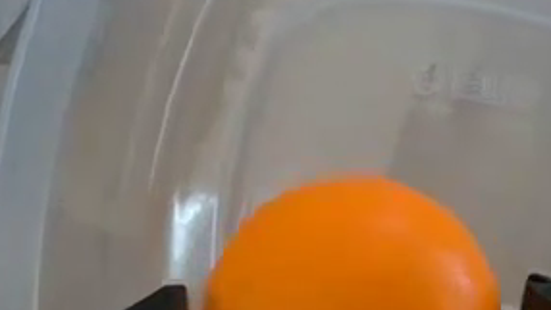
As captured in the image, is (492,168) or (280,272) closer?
(280,272)

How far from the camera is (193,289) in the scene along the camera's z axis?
14.2 cm

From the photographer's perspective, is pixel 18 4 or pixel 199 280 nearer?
pixel 18 4

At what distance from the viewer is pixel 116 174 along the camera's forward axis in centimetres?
14.9

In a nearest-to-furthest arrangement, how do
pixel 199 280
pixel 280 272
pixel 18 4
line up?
pixel 280 272 → pixel 18 4 → pixel 199 280

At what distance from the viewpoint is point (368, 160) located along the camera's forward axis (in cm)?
14.7

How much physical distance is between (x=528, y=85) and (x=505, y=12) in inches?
0.75

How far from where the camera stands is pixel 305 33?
154 mm

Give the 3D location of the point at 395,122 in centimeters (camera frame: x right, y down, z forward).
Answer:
(2.9, -0.8, 14.9)

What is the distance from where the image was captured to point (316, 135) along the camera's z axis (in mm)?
149

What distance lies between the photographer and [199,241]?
145 millimetres

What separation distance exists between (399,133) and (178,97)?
0.053m

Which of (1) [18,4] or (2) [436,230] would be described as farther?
(1) [18,4]

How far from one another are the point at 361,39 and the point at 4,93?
0.266ft

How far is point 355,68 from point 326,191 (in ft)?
0.217

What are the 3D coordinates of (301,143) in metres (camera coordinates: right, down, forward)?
(0.006, -0.003, 0.148)

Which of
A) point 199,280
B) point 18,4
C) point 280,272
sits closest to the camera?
point 280,272

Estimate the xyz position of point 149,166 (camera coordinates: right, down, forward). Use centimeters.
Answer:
(-3.0, 0.3, 14.9)

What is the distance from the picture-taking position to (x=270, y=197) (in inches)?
5.74

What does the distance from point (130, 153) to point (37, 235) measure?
2.9cm

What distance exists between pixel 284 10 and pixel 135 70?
3.9cm

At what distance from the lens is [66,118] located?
0.494 feet

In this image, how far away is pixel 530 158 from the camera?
146 mm
